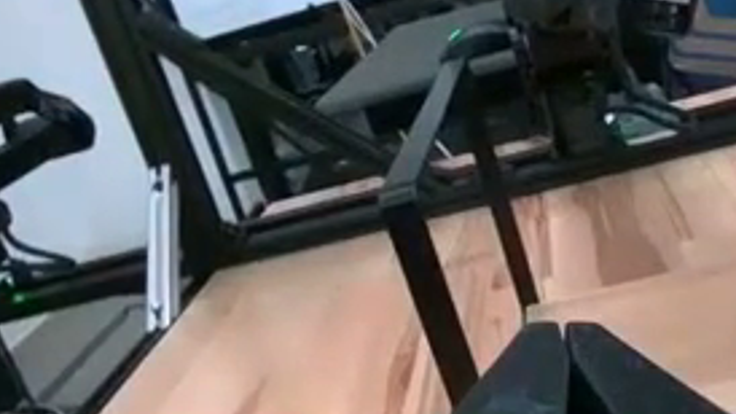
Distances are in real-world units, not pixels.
Can you measure pixel <718, 52> to pixel <688, 122>?
Around 286.7 centimeters.
Camera distance of pixel <388, 125>?
The camera is 105.2 centimeters from pixel <388, 125>.
how far between pixel <184, 200> and pixel <200, 221>
I get 2.5 centimeters.
